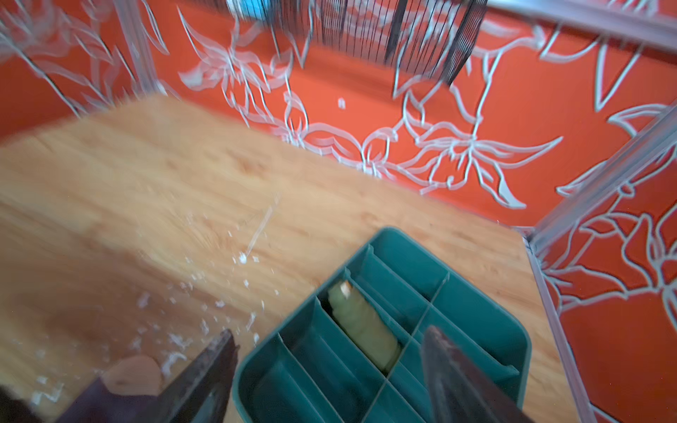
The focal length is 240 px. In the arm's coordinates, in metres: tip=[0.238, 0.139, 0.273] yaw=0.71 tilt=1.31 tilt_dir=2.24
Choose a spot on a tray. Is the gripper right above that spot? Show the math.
Tray: at (476, 307)
Where the gripper would land: below the image
Error right in the image ≈ 0.253 m
Error up in the image ≈ 0.127 m
Image right, in the arm's axes = (cos(yaw), sin(yaw)) = (cos(0.71), sin(0.71)) = (0.758, 0.652)
Image up, in the arm's axes = (-sin(yaw), cos(yaw)) = (-0.652, 0.758)
Move = error right × image right + error up × image up = 0.253 × (0.758, 0.652) + 0.127 × (-0.652, 0.758) = (0.109, 0.261) m
Goal = tip + move = (0.238, 0.139) + (0.109, 0.261) = (0.347, 0.400) m
Distance to move = √(0.109² + 0.261²) = 0.283 m
Lined up (within 0.02 m)? 0.283 ≥ 0.02, so no
